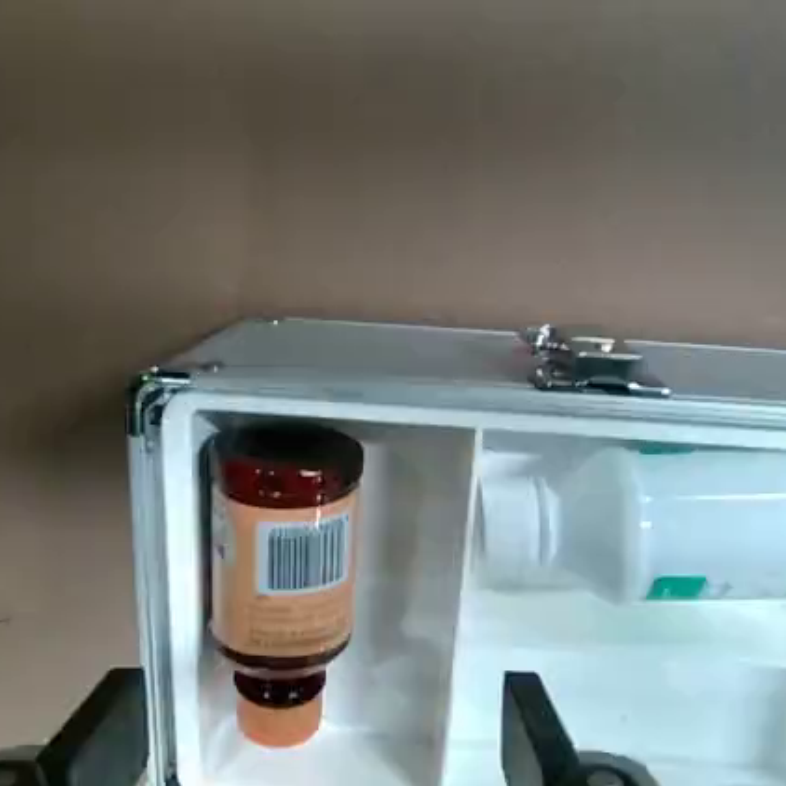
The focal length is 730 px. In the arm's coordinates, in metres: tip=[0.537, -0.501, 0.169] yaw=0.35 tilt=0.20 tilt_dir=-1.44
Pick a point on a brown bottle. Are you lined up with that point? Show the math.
Brown bottle: at (295, 559)
Spot straight below the gripper: (348, 573)
Error right in the picture ~ -0.013 m
Error up in the picture ~ 0.008 m
Picture right, in the arm's axes = (cos(yaw), sin(yaw)) = (cos(0.35), sin(0.35)) = (0.939, 0.343)
Picture up, in the arm's axes = (-sin(yaw), cos(yaw)) = (-0.343, 0.939)
Move = error right * picture right + error up * picture up = -0.013 * (0.939, 0.343) + 0.008 * (-0.343, 0.939) = (-0.015, 0.003) m
New position = tip + move = (0.537, -0.501) + (-0.015, 0.003) = (0.522, -0.498) m
Distance to move = sqrt((-0.015)**2 + 0.003**2) = 0.015 m
Lined up (within 0.02 m)? 0.015 < 0.02, so yes
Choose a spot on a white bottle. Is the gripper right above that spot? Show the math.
White bottle: at (738, 531)
Spot straight below the gripper: (348, 573)
Error right in the picture ~ 0.105 m
Error up in the picture ~ 0.017 m
Picture right, in the arm's axes = (cos(yaw), sin(yaw)) = (cos(0.35), sin(0.35)) = (0.939, 0.343)
Picture up, in the arm's axes = (-sin(yaw), cos(yaw)) = (-0.343, 0.939)
Move = error right * picture right + error up * picture up = 0.105 * (0.939, 0.343) + 0.017 * (-0.343, 0.939) = (0.093, 0.052) m
New position = tip + move = (0.537, -0.501) + (0.093, 0.052) = (0.630, -0.449) m
Distance to move = sqrt(0.093**2 + 0.052**2) = 0.107 m
Lined up (within 0.02 m)? 0.107 >= 0.02, so no
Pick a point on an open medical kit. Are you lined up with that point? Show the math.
Open medical kit: at (380, 354)
Spot straight below the gripper: (348, 573)
Error right in the picture ~ 0.009 m
Error up in the picture ~ 0.055 m
Picture right, in the arm's axes = (cos(yaw), sin(yaw)) = (cos(0.35), sin(0.35)) = (0.939, 0.343)
Picture up, in the arm's axes = (-sin(yaw), cos(yaw)) = (-0.343, 0.939)
Move = error right * picture right + error up * picture up = 0.009 * (0.939, 0.343) + 0.055 * (-0.343, 0.939) = (-0.010, 0.055) m
New position = tip + move = (0.537, -0.501) + (-0.010, 0.055) = (0.527, -0.446) m
Distance to move = sqrt((-0.010)**2 + 0.055**2) = 0.056 m
Lined up (within 0.02 m)? 0.056 >= 0.02, so no
